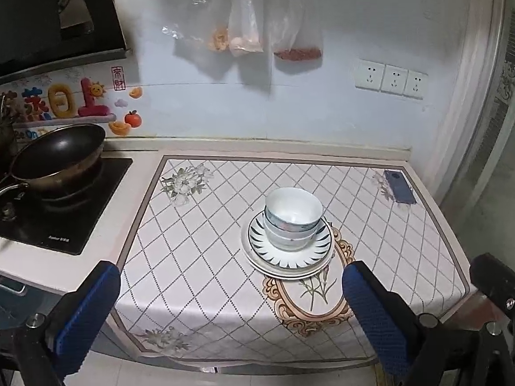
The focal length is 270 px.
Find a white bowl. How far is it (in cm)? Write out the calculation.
Location: (293, 209)
Edge pixels: (265, 205), (322, 214)
Size in pixels = √((322 − 265)² + (214 − 205)²) = 58 px
True size ≈ 11.2 cm
Distance from the camera = focal length × true size ÷ size in pixels = 270 × 11.2 ÷ 58 = 52.1 cm
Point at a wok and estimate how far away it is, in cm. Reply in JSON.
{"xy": [59, 157], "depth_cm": 75.1}
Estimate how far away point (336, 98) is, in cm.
75.8
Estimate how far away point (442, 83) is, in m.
0.66
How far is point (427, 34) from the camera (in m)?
0.57
